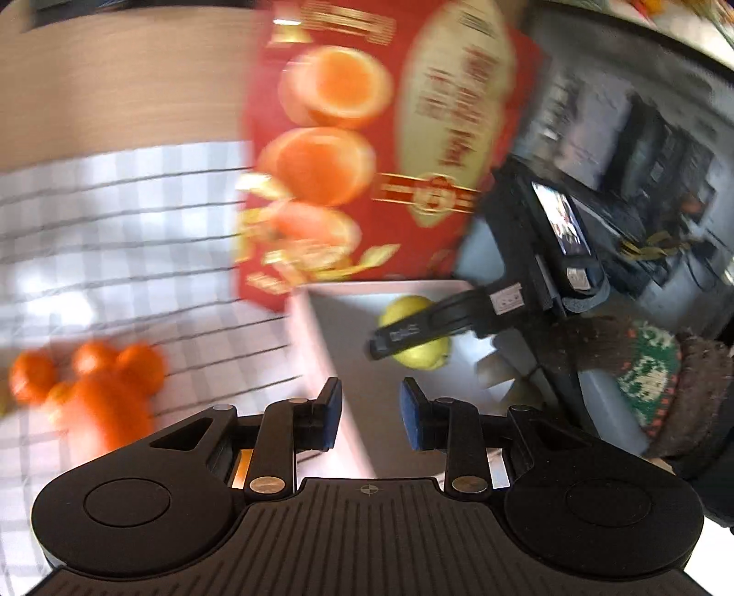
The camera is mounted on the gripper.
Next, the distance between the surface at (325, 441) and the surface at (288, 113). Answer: 9.8 in
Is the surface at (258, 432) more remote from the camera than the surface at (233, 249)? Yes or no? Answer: no
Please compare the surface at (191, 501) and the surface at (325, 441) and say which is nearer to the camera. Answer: the surface at (191, 501)
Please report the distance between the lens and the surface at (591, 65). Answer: 9.4 in
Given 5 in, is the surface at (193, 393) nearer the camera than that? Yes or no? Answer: no
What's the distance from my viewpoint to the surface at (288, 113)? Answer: 9.6 in
